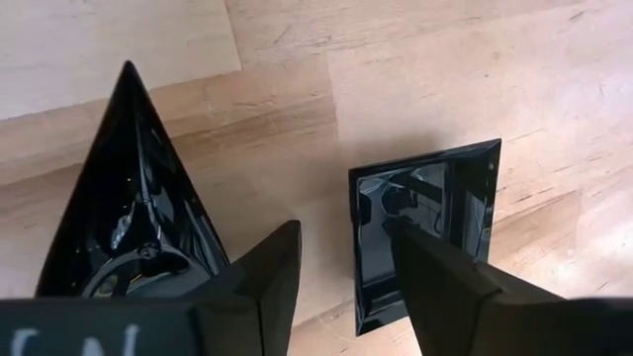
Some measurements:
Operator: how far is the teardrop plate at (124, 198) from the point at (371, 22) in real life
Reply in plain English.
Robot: The estimated distance from the teardrop plate at (124, 198) to the point at (371, 22) is 3.1 inches.
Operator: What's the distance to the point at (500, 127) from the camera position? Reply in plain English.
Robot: Along the camera's viewing axis, the point at (500, 127) is 5.0 inches out.
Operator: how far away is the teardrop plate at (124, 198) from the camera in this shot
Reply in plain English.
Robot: The depth of the teardrop plate at (124, 198) is 2.5 inches.
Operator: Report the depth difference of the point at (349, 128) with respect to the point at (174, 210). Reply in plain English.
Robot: Relative to the camera, the point at (349, 128) is deeper than the point at (174, 210) by 1.3 inches.
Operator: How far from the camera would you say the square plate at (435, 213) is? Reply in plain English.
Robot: The scene depth at the square plate at (435, 213) is 4.3 inches.
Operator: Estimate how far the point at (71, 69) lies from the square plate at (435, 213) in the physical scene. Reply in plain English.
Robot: The Euclidean distance from the square plate at (435, 213) to the point at (71, 69) measures 4.2 inches.
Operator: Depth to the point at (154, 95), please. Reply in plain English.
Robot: The distance from the camera to the point at (154, 95) is 3.0 inches.
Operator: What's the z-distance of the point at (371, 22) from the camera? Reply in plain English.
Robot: The point at (371, 22) sits 3.7 inches from the camera.
